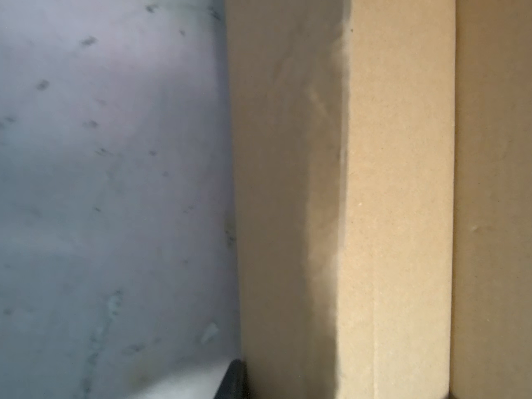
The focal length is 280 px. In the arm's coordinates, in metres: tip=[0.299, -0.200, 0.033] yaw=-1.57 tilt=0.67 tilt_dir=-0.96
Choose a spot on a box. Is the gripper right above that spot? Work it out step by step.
Box: at (454, 117)
Spot straight below the gripper: (233, 335)
Gap right in the picture ≈ 0.131 m
Gap up in the picture ≈ 0.094 m
Picture right, in the arm's axes = (cos(yaw), sin(yaw)) = (cos(-1.57), sin(-1.57)) = (0.001, -1.000)
Picture up, in the arm's axes = (-sin(yaw), cos(yaw)) = (1.000, 0.001)
Move = gap right × picture right + gap up × picture up = 0.131 × (0.001, -1.000) + 0.094 × (1.000, 0.001) = (0.094, -0.131) m
New position = tip + move = (0.299, -0.200) + (0.094, -0.131) = (0.393, -0.331) m
Distance to move = √(0.094² + (-0.131)²) = 0.161 m
Lined up (within 0.02 m)? 0.161 ≥ 0.02, so no
